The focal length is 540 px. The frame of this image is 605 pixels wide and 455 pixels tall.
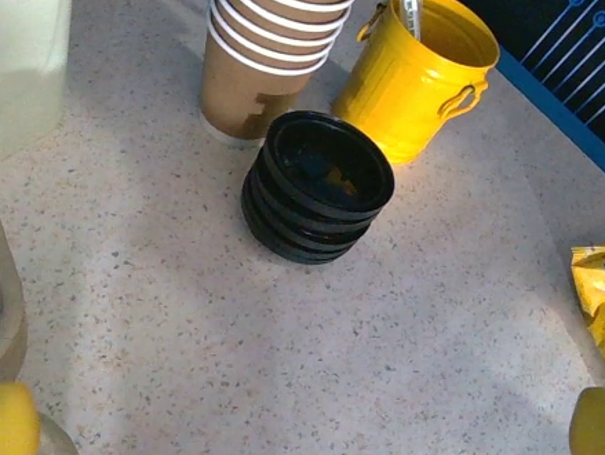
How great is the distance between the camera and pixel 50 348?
291mm

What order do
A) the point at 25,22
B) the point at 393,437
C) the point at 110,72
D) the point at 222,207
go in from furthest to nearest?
the point at 110,72 → the point at 222,207 → the point at 393,437 → the point at 25,22

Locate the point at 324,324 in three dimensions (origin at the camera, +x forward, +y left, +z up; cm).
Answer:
(36.1, -1.5, -6.5)

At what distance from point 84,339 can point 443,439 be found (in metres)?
0.229

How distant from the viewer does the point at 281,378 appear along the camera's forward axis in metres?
0.329

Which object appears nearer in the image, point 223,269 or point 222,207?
point 223,269

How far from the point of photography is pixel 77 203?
0.345 m

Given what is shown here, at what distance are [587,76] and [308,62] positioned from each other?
0.439 metres

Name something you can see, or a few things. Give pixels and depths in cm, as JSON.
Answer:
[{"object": "speckled table", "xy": [268, 371], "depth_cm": 32.9}]

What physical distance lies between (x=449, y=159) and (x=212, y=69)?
0.250 m

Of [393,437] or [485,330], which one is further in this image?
[485,330]

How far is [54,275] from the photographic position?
314mm

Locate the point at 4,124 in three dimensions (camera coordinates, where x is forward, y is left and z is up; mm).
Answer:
(317, 179, 62)

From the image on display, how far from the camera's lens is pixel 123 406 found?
0.289m

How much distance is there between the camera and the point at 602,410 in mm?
85

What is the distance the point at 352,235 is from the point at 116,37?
0.263 m

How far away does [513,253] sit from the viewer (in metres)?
0.465

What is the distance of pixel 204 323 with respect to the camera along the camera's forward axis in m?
0.331
